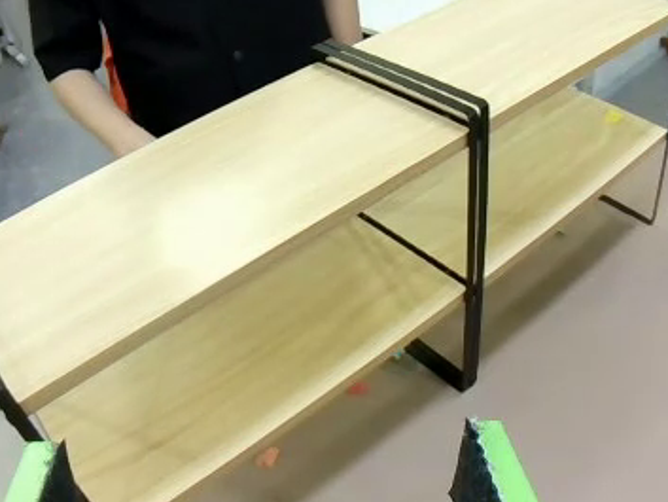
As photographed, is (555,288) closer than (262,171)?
No

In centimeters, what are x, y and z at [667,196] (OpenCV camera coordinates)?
(51.8, -8.7, 98.0)

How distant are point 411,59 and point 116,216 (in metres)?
0.321

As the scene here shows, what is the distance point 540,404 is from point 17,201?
2380 millimetres

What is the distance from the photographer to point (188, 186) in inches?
20.64

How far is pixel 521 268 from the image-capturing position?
35.43 inches

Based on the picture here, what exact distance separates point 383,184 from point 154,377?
0.284 m

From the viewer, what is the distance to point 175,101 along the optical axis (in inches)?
33.25

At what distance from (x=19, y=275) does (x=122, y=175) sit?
0.127 metres

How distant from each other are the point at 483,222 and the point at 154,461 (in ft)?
1.149

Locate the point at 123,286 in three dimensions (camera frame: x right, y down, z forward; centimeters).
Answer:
(-14.0, 2.4, 44.5)

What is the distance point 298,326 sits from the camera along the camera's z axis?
646 mm

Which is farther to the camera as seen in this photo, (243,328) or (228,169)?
(243,328)

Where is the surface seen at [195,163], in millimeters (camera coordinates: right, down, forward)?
(-111, -71, 547)

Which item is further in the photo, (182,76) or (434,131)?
(182,76)

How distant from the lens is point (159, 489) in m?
0.522

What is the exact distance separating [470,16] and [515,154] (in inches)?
7.52

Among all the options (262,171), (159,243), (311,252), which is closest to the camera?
(159,243)

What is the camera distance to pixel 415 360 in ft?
2.644

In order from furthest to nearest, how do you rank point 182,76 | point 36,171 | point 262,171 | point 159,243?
1. point 36,171
2. point 182,76
3. point 262,171
4. point 159,243

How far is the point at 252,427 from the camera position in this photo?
22.19 inches

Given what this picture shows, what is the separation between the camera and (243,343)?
636mm

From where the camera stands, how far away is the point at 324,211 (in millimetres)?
482
